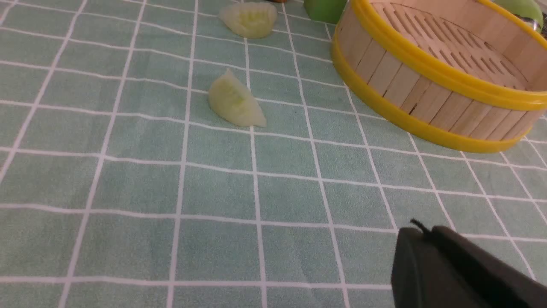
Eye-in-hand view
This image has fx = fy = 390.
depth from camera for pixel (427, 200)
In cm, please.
I'd estimate 29.6 cm.
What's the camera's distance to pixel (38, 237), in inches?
The camera is 7.6 in from pixel (38, 237).
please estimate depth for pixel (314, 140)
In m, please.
The depth is 0.305 m.
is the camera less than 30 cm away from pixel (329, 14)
no
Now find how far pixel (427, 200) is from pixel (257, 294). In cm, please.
~16.1 cm
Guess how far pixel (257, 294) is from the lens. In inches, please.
About 8.0 in.
